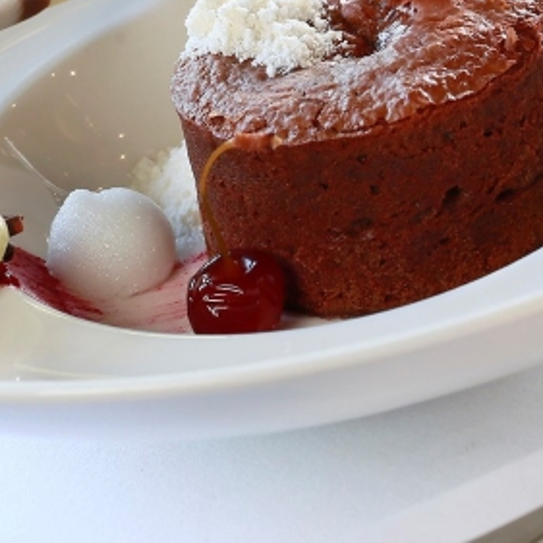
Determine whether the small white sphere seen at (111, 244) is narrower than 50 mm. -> Yes.
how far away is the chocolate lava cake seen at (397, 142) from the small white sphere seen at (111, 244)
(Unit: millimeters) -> 64 mm.
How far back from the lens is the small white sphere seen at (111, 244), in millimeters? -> 459 mm.
